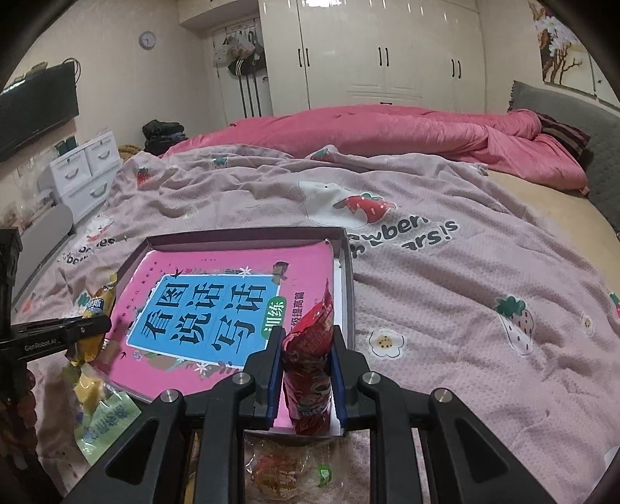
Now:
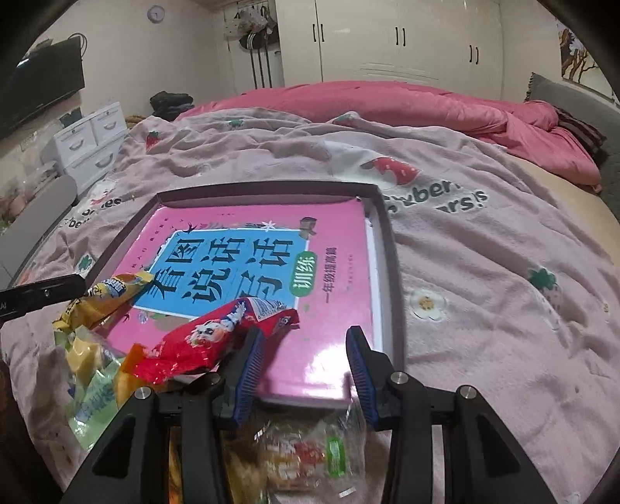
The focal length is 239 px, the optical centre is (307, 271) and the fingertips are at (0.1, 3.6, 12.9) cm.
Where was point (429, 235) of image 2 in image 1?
[394, 274]
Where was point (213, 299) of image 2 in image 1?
[197, 341]
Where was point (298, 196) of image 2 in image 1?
[272, 241]
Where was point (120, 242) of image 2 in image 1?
[116, 284]
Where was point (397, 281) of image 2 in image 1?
[352, 326]
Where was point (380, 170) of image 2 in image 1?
[351, 209]
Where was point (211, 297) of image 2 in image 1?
[195, 339]
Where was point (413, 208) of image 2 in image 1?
[379, 248]
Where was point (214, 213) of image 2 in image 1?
[198, 258]
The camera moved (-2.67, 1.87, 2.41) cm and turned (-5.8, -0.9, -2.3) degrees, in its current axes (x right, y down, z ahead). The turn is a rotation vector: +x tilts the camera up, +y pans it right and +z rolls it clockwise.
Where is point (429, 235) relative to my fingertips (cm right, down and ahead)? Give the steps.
Same point in image 1: (394, 274)
Lens distortion: too large to triangulate
Estimated depth ≈ 21.4 cm
Right of the camera ≈ 12.3 cm
Down from the camera ≈ -3.6 cm
Offset = (right, down, depth) - fingertips = (12.3, -3.6, 21.4) - (0.1, 3.6, 12.9) = (12.2, -7.2, 8.5) cm
Between the fingers? no
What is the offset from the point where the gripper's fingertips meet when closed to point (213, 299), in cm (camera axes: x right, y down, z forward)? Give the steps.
Same point in image 1: (197, 341)
Lens distortion: too large to triangulate
Estimated depth ≈ 18.8 cm
Right of the camera ≈ -7.8 cm
Down from the camera ≈ 2.4 cm
Offset = (right, down, depth) - fingertips = (-7.8, 2.4, 18.8) - (0.1, 3.6, 12.9) = (-7.9, -1.2, 5.9) cm
Between the fingers? no
